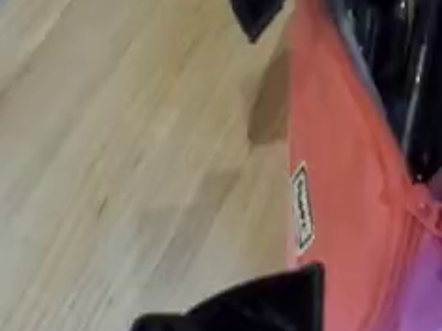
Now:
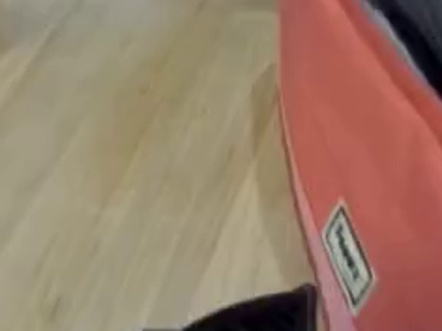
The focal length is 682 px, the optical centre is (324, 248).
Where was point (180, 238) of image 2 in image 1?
[212, 159]
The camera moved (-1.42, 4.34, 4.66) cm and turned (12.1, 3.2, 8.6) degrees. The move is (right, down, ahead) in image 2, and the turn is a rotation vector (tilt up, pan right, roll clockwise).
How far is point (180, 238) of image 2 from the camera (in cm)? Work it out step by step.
Same point in image 1: (212, 159)
Lens distortion: small
Without the rotation = (212, 159) rotated by (-12.1, -3.2, -8.6) degrees = (171, 324)
Disparity in y = 324 - 238 = 86 px
Pixels from centre = 324 - 248 = 76 px
Depth = (focal length · move down - pixels from centre · move ahead) / disparity = (682 · 4.34 - 76 · 4.66) / 86 = (2959.88 - 354.16) / 86 = 2605.72 / 86 = 30.3 cm
